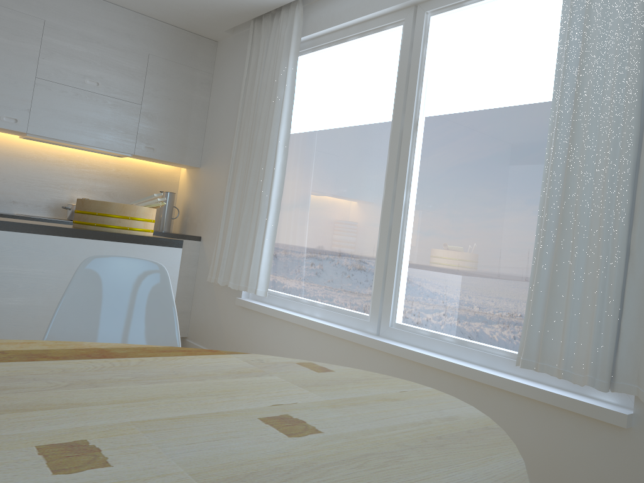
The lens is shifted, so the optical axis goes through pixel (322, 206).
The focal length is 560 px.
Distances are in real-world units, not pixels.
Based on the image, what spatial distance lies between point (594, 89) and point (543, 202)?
498 mm

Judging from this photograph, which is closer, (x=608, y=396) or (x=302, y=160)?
(x=608, y=396)

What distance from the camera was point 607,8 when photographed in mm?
2227

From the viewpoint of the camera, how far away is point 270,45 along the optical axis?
4175 mm

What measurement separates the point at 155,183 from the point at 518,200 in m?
3.49

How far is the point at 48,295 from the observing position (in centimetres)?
233

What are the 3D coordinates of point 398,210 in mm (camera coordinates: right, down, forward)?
(429, 22, 3125)

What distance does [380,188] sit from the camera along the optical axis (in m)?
3.30

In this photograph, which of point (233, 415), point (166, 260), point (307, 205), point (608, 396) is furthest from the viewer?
point (307, 205)

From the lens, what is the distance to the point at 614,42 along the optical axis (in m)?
2.18

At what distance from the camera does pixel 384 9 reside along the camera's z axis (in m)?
3.36

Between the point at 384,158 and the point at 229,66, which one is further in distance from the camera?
the point at 229,66

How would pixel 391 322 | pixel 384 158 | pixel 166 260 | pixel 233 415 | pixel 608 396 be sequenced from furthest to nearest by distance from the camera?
pixel 384 158
pixel 391 322
pixel 166 260
pixel 608 396
pixel 233 415

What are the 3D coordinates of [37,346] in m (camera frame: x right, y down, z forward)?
(-0.60, 0.30, 1.18)

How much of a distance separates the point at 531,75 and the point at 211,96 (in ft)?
10.1

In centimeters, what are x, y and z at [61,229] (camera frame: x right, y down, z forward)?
(-110, 10, 235)

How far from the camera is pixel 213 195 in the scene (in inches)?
184

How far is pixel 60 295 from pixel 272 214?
172 cm

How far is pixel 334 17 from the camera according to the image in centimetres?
373

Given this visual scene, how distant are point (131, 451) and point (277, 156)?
10.7ft

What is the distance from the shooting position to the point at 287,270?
390 cm

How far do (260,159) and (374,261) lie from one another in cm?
127

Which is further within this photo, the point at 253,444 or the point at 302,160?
the point at 302,160
